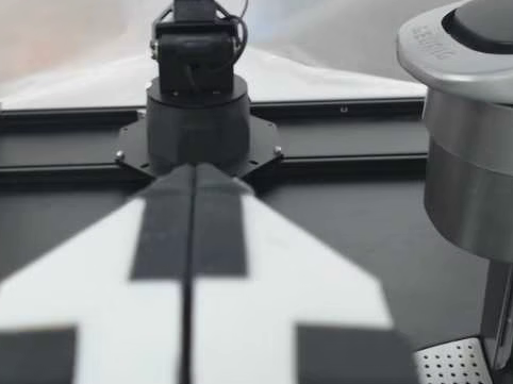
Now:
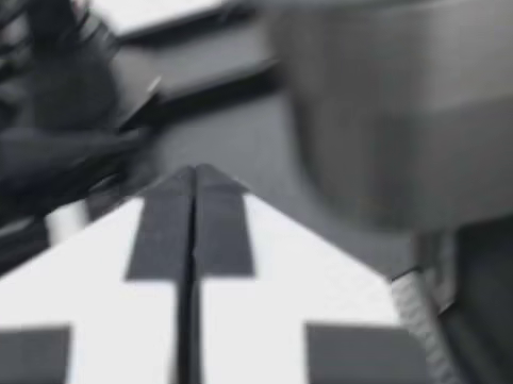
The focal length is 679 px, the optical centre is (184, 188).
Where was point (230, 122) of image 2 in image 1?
[332, 194]
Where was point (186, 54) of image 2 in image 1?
[303, 132]
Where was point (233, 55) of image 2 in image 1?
[344, 142]
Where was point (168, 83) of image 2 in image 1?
[285, 151]
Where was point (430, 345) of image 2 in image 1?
out of view
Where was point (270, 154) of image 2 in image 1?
[363, 226]
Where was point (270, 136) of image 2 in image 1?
[365, 212]
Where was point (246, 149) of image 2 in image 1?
[342, 217]
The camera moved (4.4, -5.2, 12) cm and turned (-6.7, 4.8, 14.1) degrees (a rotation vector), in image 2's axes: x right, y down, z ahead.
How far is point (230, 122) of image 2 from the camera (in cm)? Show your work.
In image 1: (332, 194)
Lens distortion: small
Without the rotation = (332, 194) rotated by (6.7, -4.8, -14.1) degrees = (262, 86)
Shift in y = 86 − 122 = -36 px
Pixels from centre = 86 − 188 = -102 px
Depth = (focal length × move down − pixels from centre × move ahead) ÷ shift = (679 × (-5.2) − (-102) × 12) ÷ (-36) = (-3530.8 − (-1224)) ÷ (-36) = -2306.8 ÷ (-36) = 64.1 cm
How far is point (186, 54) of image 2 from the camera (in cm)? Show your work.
In image 1: (303, 132)
Lens distortion: small
Without the rotation = (303, 132) rotated by (6.7, -4.8, -14.1) degrees = (220, 32)
Shift in x = 220 − 186 = 34 px
Pixels from centre = 220 − 184 = 36 px
Depth = (focal length × move right − pixels from centre × move ahead) ÷ shift = (679 × 4.4 − 36 × 12) ÷ 34 = (2987.6 − 432) ÷ 34 = 2555.6 ÷ 34 = 75.2 cm
